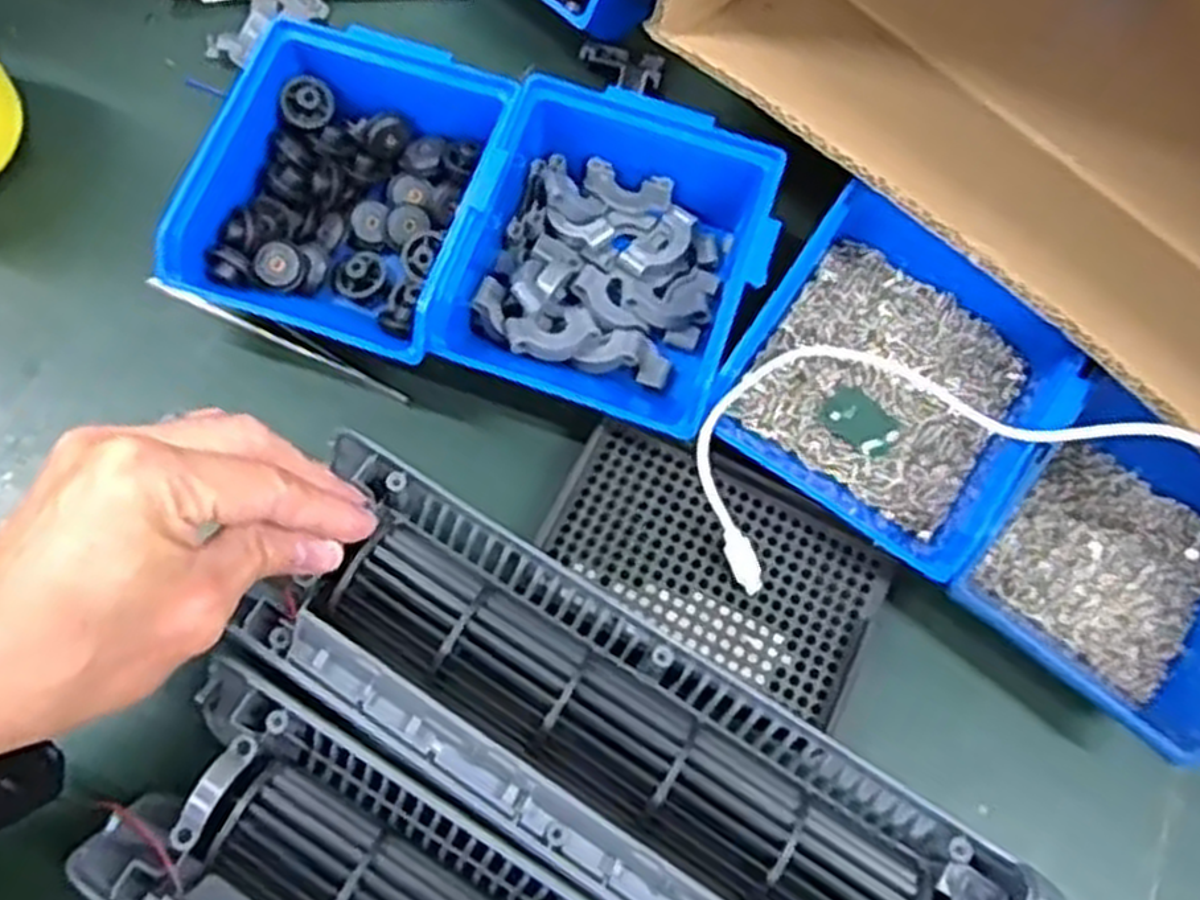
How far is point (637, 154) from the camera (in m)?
0.422
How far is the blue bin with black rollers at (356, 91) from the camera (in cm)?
46.3
